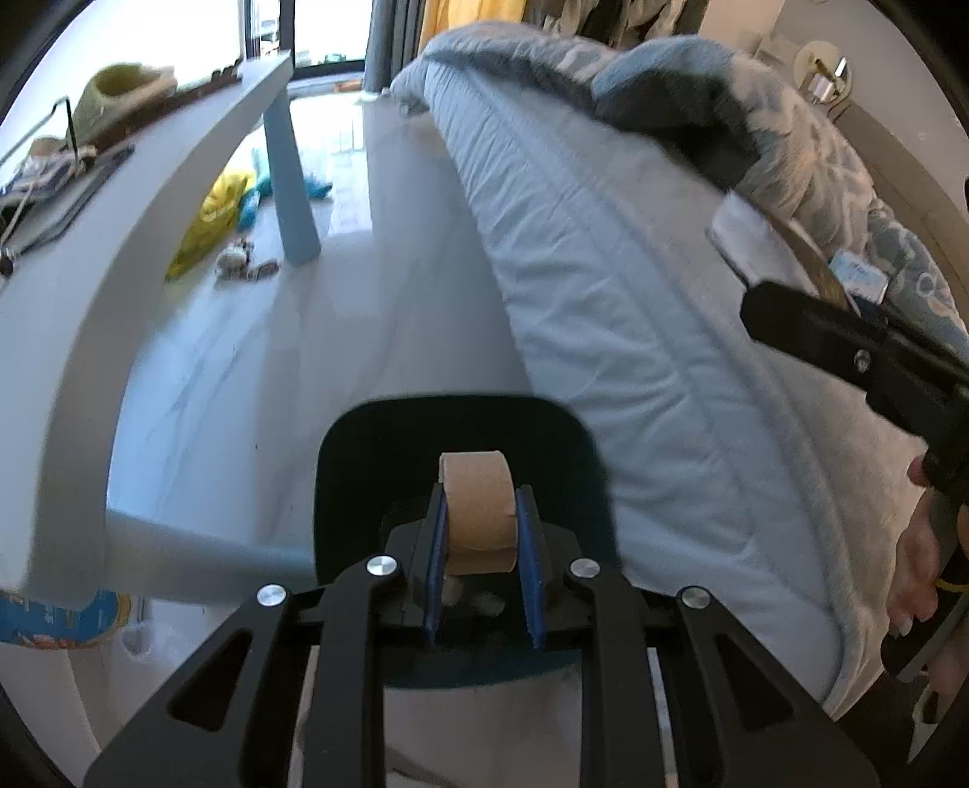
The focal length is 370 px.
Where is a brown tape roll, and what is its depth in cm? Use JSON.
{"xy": [479, 491], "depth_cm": 11.5}
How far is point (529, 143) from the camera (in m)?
0.360
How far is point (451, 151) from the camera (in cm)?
61.9
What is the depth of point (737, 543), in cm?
17.0
